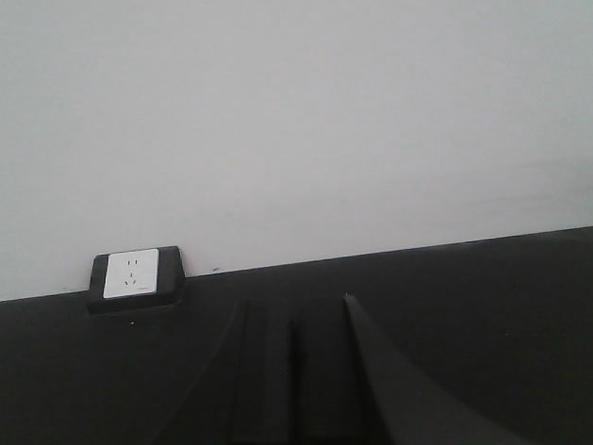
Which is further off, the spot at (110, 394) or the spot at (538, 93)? The spot at (538, 93).
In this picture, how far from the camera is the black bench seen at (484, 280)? 73.7 centimetres.
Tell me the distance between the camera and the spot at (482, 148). 80.2 centimetres.
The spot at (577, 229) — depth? 85.7 centimetres.
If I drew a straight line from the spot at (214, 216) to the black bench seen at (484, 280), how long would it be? 45.6 centimetres.
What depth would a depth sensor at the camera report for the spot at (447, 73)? 74.9 centimetres.
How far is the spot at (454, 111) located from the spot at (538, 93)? 14.1 centimetres.
